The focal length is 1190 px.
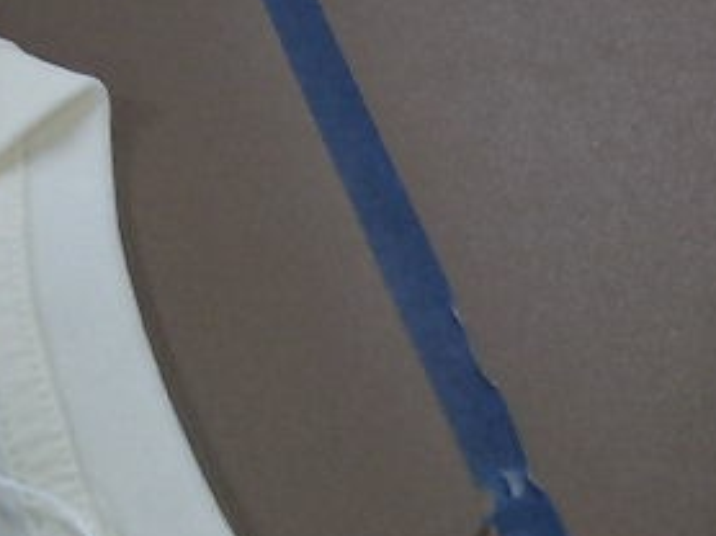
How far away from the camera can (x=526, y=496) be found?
185 mm

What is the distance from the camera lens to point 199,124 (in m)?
0.23

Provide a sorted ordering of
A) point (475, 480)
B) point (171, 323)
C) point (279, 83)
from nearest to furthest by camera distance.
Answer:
1. point (475, 480)
2. point (171, 323)
3. point (279, 83)

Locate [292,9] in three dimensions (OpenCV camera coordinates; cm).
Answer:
(-1.3, -5.1, 24.1)

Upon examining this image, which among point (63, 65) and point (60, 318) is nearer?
point (60, 318)

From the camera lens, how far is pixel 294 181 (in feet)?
0.72

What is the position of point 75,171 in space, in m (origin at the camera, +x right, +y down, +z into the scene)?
(-0.052, -0.018, 0.226)

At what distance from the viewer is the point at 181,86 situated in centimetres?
23.5

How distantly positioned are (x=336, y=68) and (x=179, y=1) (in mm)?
37

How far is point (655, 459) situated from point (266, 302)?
0.235ft

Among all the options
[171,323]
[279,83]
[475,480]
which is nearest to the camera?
[475,480]

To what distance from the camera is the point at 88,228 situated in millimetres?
220

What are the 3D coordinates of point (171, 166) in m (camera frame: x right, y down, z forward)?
(-0.035, -0.019, 0.227)

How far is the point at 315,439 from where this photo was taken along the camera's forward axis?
19.5cm

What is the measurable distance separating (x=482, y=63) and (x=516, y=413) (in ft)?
0.24

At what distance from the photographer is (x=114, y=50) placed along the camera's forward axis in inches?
9.54

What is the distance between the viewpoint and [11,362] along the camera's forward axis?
207mm

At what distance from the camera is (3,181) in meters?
0.23

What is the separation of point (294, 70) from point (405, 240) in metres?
0.04

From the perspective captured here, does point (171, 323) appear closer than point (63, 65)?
Yes

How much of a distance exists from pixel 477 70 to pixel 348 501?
8.7 centimetres

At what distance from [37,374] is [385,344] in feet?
0.20
